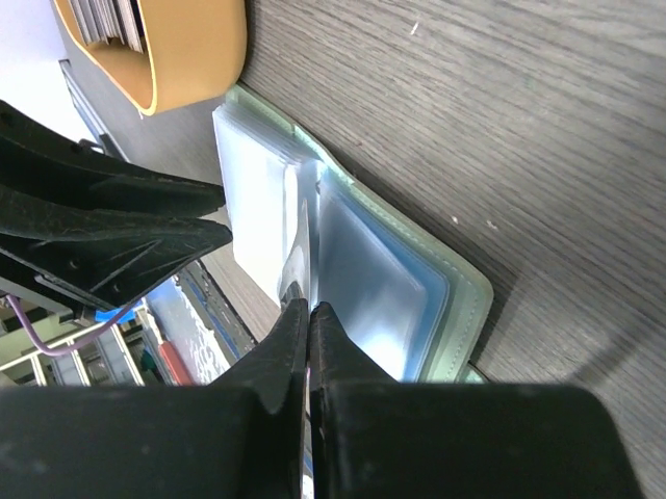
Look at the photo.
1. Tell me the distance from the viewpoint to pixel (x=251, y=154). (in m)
0.182 m
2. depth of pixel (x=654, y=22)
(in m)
0.075 m
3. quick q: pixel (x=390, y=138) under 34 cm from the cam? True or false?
true
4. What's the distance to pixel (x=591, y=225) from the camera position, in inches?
3.8 in
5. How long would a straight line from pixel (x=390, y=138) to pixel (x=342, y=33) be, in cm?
3.5 cm
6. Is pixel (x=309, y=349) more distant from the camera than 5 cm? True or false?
true
